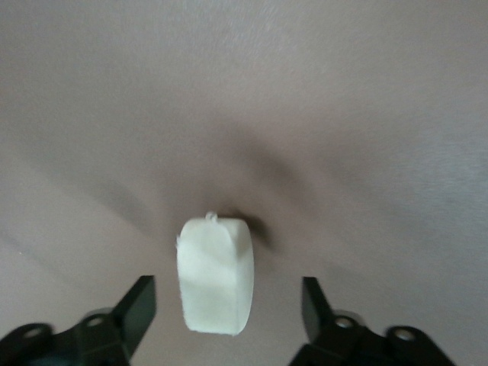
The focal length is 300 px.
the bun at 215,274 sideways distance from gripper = 0.005 m to the left
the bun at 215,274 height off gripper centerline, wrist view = 0.019 m up
